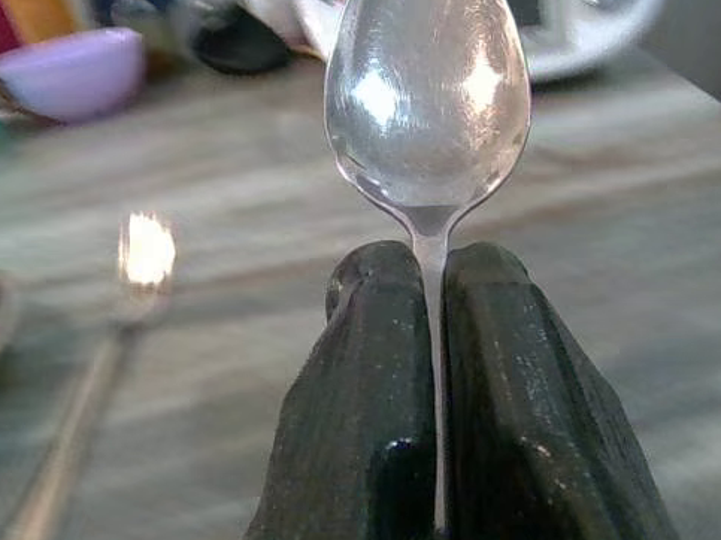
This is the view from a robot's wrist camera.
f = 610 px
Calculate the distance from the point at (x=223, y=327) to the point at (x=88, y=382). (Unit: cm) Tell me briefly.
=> Best guess: 5.7 cm.
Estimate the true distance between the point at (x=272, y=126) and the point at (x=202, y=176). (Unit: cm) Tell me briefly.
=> About 9.6 cm apart.
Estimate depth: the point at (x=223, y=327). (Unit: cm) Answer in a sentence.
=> I'd say 26.6 cm.
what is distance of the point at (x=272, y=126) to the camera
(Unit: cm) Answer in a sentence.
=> I'd say 49.3 cm.
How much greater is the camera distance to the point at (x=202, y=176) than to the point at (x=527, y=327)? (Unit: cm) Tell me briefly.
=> 35.2 cm more distance.
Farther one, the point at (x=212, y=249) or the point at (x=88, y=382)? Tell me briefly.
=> Probably the point at (x=212, y=249).
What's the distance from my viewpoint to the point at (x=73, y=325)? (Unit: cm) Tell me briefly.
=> Approximately 28.5 cm.
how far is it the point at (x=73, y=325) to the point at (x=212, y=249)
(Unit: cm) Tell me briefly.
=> Estimated: 7.7 cm.
